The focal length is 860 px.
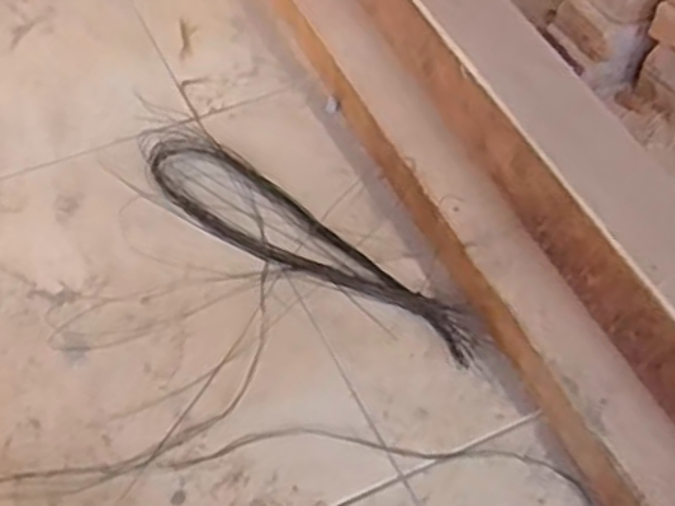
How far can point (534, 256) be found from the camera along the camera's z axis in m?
0.785

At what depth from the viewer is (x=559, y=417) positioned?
2.417 ft

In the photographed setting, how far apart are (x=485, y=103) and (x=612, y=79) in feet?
0.920

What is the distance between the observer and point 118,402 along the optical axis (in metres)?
0.769

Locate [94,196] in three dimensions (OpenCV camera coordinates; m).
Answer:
(-0.264, -0.061, 0.920)

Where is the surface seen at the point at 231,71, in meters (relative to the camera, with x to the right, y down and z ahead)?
(-0.131, -0.225, 1.055)

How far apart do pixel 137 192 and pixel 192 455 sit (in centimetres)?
31.6

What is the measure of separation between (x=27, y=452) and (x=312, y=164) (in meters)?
0.419

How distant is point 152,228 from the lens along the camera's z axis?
0.896 m

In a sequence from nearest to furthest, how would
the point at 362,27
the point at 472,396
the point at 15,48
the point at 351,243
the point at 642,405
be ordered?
the point at 642,405
the point at 472,396
the point at 351,243
the point at 362,27
the point at 15,48

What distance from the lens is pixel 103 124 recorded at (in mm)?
992

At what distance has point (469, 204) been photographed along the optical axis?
0.832 m

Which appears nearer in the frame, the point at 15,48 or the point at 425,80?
the point at 425,80

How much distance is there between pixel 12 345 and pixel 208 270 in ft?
0.661

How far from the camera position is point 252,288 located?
0.842 meters

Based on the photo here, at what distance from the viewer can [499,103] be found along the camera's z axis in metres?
0.819

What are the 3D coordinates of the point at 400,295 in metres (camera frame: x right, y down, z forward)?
(0.061, 0.042, 0.838)

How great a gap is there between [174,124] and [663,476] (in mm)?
636

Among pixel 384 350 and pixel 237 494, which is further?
pixel 384 350

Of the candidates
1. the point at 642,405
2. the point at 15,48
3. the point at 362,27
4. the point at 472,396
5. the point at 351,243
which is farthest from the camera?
the point at 15,48

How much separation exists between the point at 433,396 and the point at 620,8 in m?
0.499

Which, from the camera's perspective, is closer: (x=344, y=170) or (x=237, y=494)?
(x=237, y=494)

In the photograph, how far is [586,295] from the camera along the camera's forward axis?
73.9 centimetres
